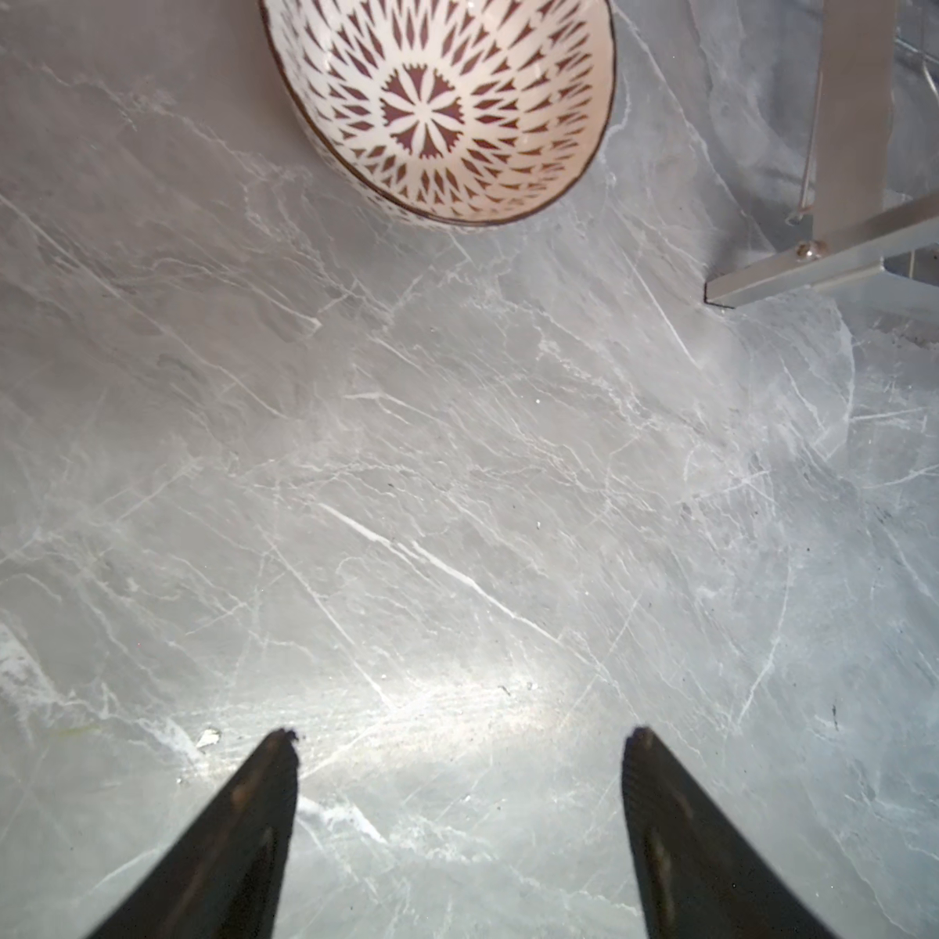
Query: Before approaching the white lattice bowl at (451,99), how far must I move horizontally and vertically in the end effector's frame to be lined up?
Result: 0.5 centimetres to the left / 11.3 centimetres up
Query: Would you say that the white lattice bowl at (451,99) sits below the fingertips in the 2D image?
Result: no
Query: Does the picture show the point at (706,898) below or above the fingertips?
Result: below
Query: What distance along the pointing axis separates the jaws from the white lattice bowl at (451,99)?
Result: approx. 18.2 centimetres
